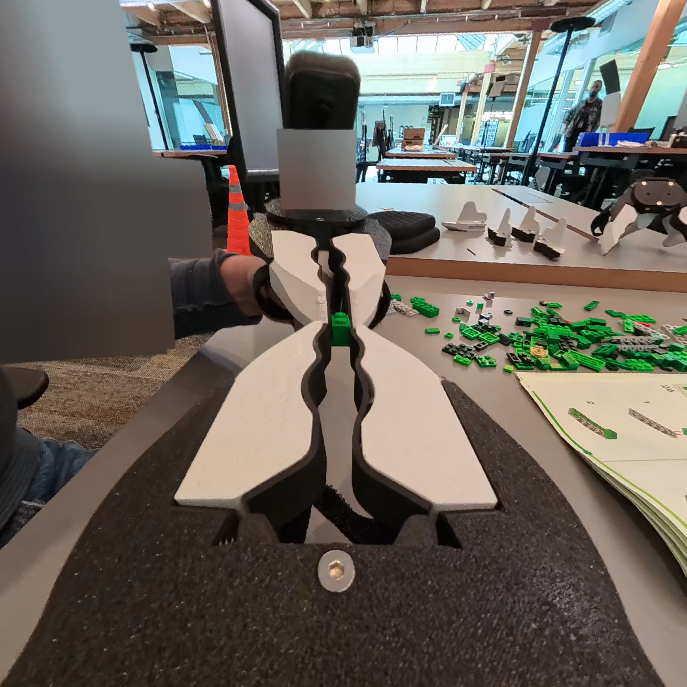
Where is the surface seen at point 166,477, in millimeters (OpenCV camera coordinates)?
(-37, 28, 66)

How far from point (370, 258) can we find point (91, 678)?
0.594 feet

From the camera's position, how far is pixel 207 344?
13.87 inches

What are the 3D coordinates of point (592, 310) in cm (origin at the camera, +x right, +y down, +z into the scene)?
(33.3, -4.3, 43.5)

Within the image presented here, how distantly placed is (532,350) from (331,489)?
0.261 m

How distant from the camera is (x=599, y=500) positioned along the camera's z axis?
20.0 cm

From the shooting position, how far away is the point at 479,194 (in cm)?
119.9

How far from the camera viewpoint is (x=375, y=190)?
126.1 centimetres

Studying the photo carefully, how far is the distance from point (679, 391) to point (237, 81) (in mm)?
743

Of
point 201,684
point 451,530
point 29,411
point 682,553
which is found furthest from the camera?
point 29,411

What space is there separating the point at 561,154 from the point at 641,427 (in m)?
4.267

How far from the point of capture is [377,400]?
0.088 meters

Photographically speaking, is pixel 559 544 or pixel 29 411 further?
pixel 29 411

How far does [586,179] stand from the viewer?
11.643 ft

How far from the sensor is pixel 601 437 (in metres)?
0.240

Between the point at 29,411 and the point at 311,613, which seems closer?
the point at 311,613

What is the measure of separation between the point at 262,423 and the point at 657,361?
0.414m

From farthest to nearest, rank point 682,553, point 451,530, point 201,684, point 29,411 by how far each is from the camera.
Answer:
point 29,411
point 682,553
point 451,530
point 201,684

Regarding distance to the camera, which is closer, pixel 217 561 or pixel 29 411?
pixel 217 561

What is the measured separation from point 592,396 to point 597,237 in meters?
0.538

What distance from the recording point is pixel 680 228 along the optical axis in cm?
53.5

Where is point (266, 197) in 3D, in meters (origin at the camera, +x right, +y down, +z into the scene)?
(-0.199, -0.372, 0.826)

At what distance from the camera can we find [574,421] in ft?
0.838
